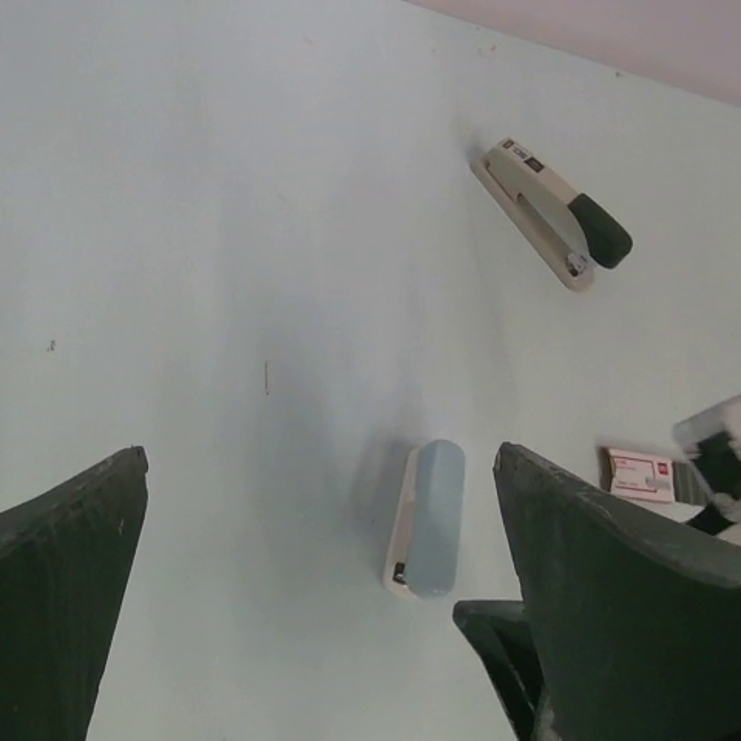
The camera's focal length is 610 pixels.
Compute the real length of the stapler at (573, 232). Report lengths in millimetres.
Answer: Roughly 140 mm.
